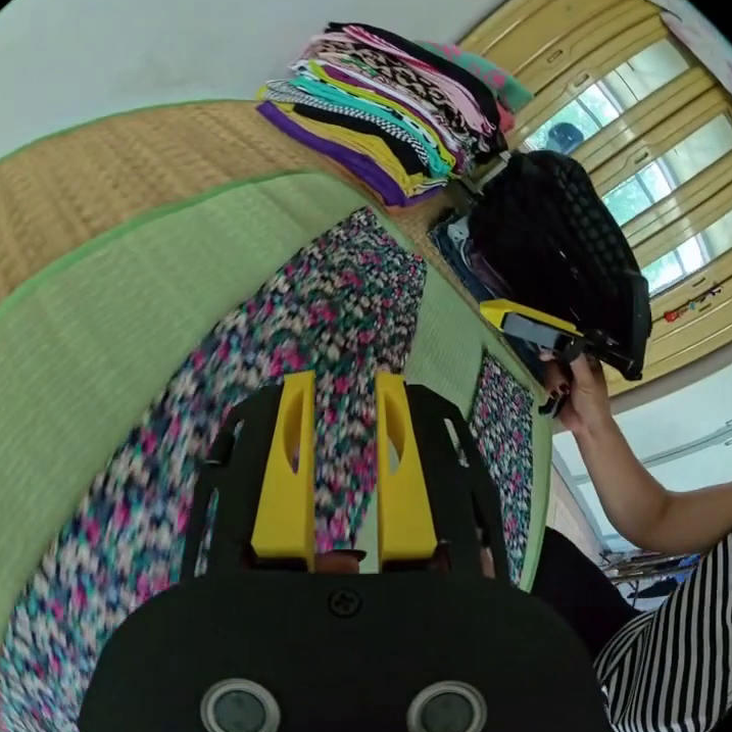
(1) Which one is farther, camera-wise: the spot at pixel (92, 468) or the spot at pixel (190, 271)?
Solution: spot at pixel (190, 271)
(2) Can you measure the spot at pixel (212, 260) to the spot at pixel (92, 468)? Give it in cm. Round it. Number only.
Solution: 25
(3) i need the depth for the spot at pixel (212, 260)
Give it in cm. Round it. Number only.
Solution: 30
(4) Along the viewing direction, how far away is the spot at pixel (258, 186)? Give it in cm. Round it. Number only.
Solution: 39
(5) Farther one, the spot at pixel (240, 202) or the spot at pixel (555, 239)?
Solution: spot at pixel (555, 239)
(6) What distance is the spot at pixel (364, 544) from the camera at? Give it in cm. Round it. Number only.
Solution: 26
